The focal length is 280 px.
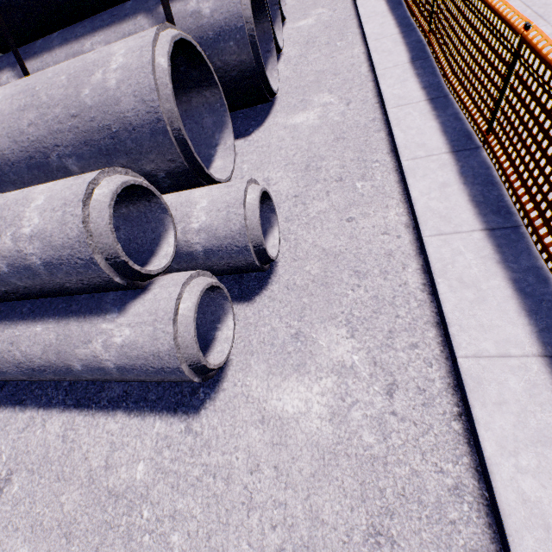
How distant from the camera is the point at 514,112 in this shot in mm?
2734

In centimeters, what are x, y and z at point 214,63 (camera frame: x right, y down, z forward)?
(-103, -357, 463)

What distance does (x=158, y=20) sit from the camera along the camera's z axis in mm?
4480

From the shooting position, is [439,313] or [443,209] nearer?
[439,313]

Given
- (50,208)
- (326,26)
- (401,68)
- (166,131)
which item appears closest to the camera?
(50,208)

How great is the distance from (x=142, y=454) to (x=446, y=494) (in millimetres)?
2578

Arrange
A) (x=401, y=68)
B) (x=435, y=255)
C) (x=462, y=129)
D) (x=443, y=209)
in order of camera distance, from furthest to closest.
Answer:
(x=401, y=68), (x=462, y=129), (x=443, y=209), (x=435, y=255)

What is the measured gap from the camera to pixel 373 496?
203 cm

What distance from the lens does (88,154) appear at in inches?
138

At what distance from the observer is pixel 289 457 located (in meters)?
2.30

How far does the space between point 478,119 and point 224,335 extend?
3979 mm

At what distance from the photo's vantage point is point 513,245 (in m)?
2.58

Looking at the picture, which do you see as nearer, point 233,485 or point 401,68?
point 233,485

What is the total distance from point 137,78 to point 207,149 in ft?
6.31

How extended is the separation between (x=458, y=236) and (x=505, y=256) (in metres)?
0.43

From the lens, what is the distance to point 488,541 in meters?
1.77

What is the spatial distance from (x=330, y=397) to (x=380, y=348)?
0.64m

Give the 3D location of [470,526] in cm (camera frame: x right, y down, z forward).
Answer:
(129, 166, 182)

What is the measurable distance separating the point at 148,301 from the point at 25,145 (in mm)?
3155

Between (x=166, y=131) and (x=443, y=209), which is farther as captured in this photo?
(x=166, y=131)

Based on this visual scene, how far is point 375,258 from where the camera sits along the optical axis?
10.1 feet

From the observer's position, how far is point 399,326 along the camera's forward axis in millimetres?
2617

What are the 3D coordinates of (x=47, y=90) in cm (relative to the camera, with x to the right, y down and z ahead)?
(-282, -229, 341)
